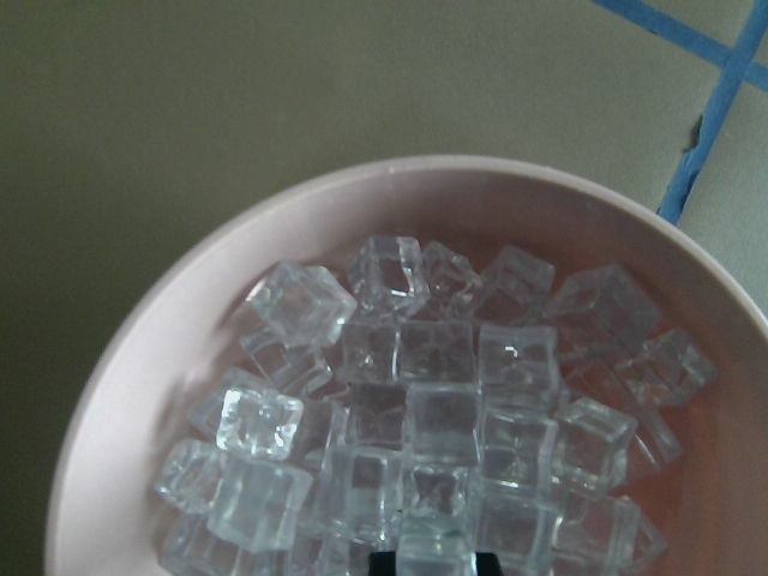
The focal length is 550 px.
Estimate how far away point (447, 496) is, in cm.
17.5
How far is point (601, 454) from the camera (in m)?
0.182
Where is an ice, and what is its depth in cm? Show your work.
Location: (303, 303)
Edge pixels: (271, 271), (337, 337)
Apparent span = √((337 − 271)² + (337 − 271)²) = 93 px
Physical span ≈ 3.0 cm
Distance = focal length × physical span ÷ apparent span = 550 × 3.0 ÷ 93 = 17.7 cm
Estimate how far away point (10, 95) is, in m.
0.235
